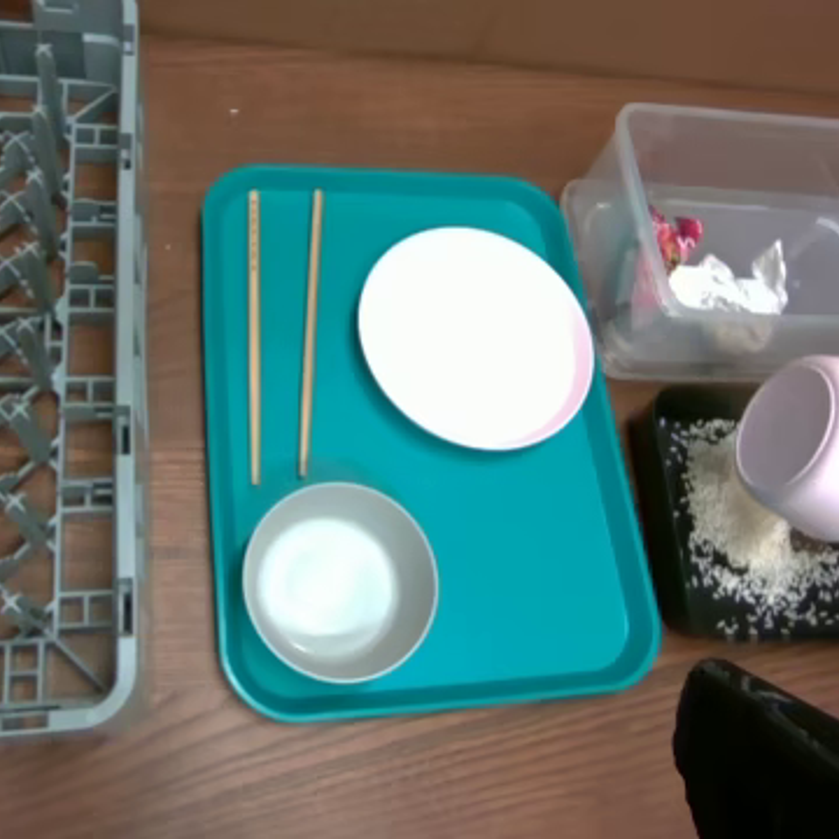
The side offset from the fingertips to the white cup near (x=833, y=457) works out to 29 cm to the right.
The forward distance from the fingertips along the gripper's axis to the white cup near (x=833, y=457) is 30 cm.
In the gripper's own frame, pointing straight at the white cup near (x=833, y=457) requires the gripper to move down.
